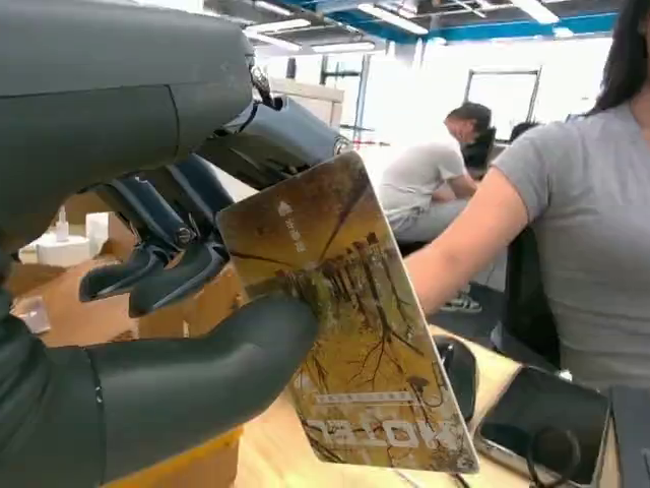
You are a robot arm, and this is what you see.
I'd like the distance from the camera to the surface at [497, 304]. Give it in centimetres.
About 251.7 cm.

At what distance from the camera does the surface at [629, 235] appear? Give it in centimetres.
About 50.9 cm.

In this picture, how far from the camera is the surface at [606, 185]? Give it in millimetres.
About 524 mm.

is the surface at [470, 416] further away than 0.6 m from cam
No.

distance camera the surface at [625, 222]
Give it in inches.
About 20.2 in.

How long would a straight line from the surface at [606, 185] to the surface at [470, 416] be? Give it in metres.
About 0.365 m.

